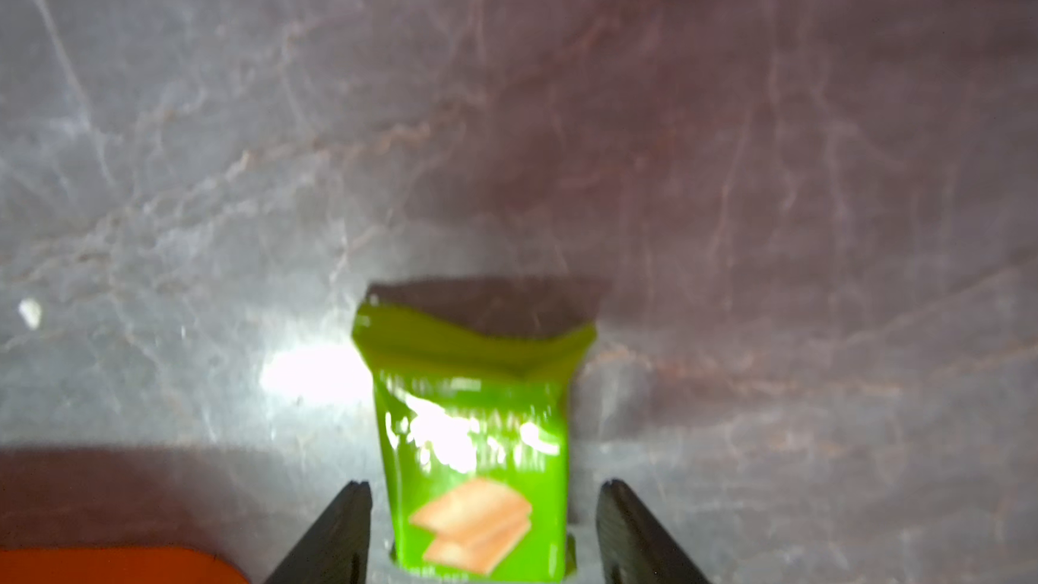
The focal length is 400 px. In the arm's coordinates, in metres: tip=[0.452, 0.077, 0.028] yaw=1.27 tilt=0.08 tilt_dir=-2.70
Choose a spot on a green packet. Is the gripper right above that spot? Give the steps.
Green packet: pixel (472, 395)
Spot straight below the gripper: (481, 506)
Error right in the image ≈ -0.002 m
Error up in the image ≈ 0.032 m
Image right, in the arm's axes = (cos(yaw), sin(yaw)) = (cos(1.27), sin(1.27)) = (0.296, 0.955)
Image up, in the arm's axes = (-sin(yaw), cos(yaw)) = (-0.955, 0.296)
Move = error right × image right + error up × image up = -0.002 × (0.296, 0.955) + 0.032 × (-0.955, 0.296) = (-0.031, 0.008) m
Target = tip + move = (0.452, 0.077) + (-0.031, 0.008) = (0.421, 0.085) m
Length of the move = √((-0.031)² + 0.008²) = 0.032 m
Lined up (within 0.02 m)? 0.032 ≥ 0.02, so no
